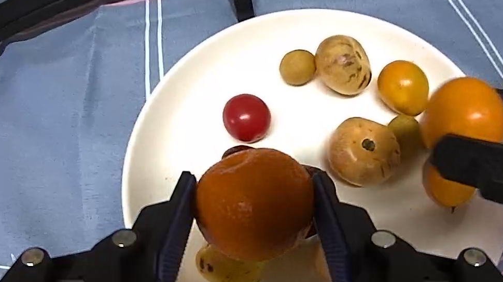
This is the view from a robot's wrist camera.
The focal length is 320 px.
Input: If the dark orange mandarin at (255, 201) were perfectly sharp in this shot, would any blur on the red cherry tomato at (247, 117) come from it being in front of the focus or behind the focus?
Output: Behind the focus
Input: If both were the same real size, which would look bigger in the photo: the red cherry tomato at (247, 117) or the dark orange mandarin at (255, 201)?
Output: The dark orange mandarin
